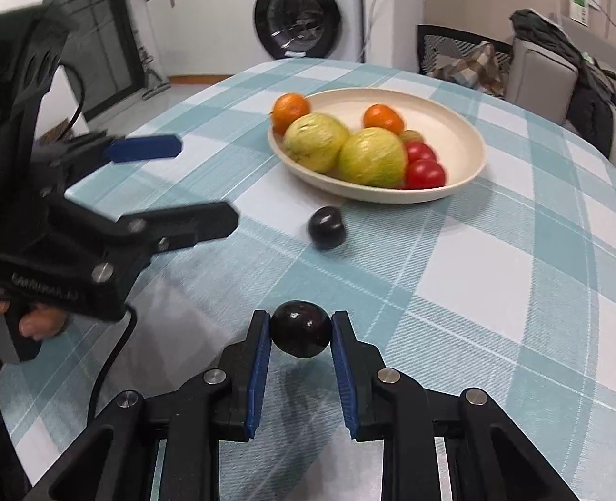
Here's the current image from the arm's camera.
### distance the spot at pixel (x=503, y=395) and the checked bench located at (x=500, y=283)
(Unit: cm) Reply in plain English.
The vector from the spot at pixel (x=503, y=395) to the checked bench located at (x=500, y=283) has a length of 7.4cm.

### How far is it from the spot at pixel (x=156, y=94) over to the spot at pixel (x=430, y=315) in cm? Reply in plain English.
The 3D distance between the spot at pixel (x=156, y=94) and the spot at pixel (x=430, y=315) comes to 252.0cm.

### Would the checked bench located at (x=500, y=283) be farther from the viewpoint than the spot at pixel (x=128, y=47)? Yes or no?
no

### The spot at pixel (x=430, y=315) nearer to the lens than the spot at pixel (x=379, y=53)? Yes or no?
yes

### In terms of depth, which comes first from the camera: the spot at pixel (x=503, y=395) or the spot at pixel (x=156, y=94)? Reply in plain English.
From the camera's viewpoint, the closer of the spot at pixel (x=503, y=395) and the spot at pixel (x=156, y=94) is the spot at pixel (x=503, y=395).

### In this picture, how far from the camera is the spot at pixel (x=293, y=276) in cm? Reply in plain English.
Measured from the camera, the spot at pixel (x=293, y=276) is 17.7cm away.

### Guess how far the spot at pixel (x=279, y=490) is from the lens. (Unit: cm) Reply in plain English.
The spot at pixel (x=279, y=490) appears at a camera distance of 10.0cm.

